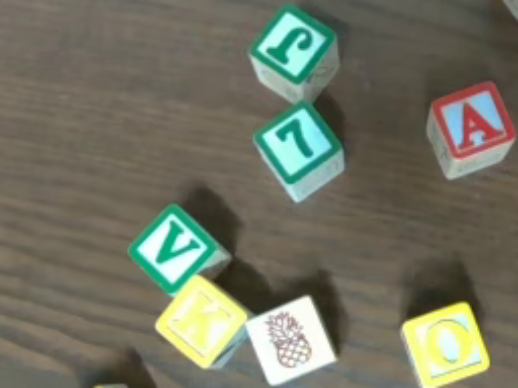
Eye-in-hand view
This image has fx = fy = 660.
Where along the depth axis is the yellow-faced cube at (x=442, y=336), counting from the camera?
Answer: ~275 millimetres
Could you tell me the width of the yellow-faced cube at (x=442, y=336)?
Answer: ~31 millimetres
